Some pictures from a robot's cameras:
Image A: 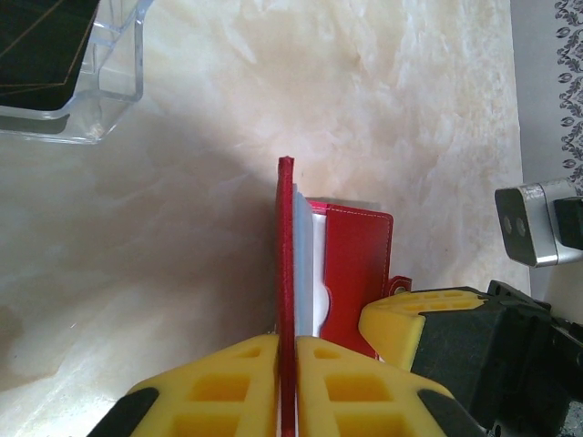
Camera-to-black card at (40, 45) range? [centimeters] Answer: The black card at (40, 45) lies at roughly 7.7 centimeters from the camera.
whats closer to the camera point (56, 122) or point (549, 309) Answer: Of the two, point (56, 122) and point (549, 309), the one nearest the camera is point (56, 122).
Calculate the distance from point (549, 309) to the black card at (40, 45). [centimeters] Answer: Point (549, 309) and the black card at (40, 45) are 22.6 centimeters apart.
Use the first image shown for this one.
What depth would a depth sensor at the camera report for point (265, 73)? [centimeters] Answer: In camera coordinates, point (265, 73) has a depth of 16.0 centimeters.
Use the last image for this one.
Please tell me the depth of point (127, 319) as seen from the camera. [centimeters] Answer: Judging by eye, point (127, 319) is 11.7 centimeters from the camera.
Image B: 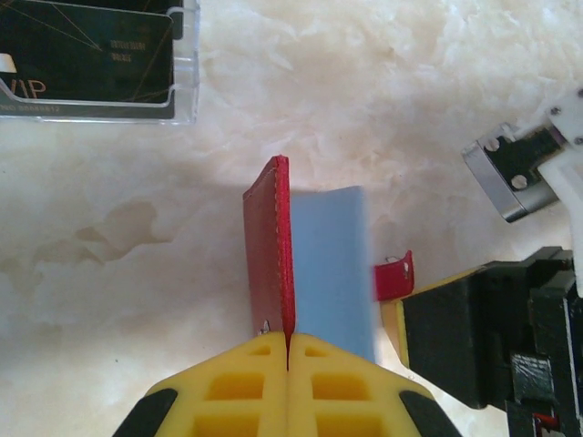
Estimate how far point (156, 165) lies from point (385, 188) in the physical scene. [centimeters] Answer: A straight line from point (385, 188) to point (156, 165) would be 14.4 centimeters long.
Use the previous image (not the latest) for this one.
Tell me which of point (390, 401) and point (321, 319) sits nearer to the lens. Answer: Looking at point (390, 401) and point (321, 319), what sits nearer the lens is point (390, 401).
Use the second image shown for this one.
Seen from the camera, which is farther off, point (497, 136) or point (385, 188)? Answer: Of point (497, 136) and point (385, 188), the one with the larger depth is point (385, 188).
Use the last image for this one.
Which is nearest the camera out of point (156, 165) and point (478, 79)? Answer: Of point (478, 79) and point (156, 165), the one nearer the lens is point (156, 165).
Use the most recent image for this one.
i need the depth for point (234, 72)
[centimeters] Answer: The estimated depth of point (234, 72) from the camera is 22.1 centimeters.
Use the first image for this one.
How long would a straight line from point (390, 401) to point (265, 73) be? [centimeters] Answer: The straight-line distance between point (390, 401) and point (265, 73) is 14.1 centimeters.
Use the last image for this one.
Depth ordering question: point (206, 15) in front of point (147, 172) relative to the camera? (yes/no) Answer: No
